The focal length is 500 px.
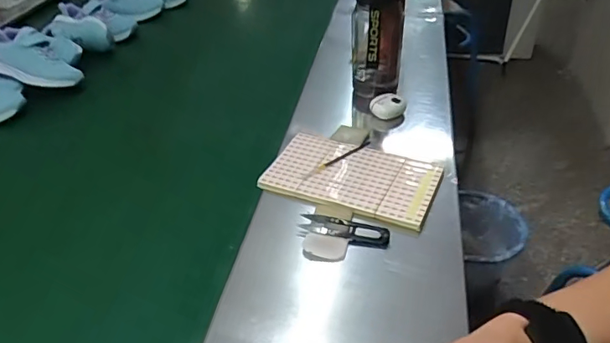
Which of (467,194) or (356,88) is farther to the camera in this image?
(467,194)

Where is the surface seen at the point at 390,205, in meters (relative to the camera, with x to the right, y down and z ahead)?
(0.101, 0.040, 0.589)

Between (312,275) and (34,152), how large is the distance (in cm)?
58.0

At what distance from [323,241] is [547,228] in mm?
1281

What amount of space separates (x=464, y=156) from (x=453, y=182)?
4.249 feet

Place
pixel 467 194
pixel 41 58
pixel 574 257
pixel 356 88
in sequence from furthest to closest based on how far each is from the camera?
1. pixel 574 257
2. pixel 467 194
3. pixel 41 58
4. pixel 356 88

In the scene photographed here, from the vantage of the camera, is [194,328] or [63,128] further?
[63,128]

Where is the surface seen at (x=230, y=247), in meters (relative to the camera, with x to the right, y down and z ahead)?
(-0.089, 0.090, 0.590)

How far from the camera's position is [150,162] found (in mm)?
828

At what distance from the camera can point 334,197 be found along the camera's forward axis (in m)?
0.607

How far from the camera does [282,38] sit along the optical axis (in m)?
1.614

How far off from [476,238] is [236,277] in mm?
916

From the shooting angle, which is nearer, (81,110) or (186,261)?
(186,261)

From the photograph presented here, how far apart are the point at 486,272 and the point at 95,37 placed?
39.79 inches

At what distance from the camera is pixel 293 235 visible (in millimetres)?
568

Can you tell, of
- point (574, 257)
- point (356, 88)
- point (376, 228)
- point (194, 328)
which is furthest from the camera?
point (574, 257)

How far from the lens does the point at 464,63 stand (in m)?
2.533

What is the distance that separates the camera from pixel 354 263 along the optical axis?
53.0cm

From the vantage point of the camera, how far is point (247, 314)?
0.483 meters

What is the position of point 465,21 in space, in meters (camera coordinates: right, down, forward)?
(0.591, -0.554, 1.827)

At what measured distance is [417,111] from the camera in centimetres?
79.4

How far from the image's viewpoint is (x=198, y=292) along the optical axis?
52.7 cm

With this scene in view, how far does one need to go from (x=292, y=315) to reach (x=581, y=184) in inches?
61.57
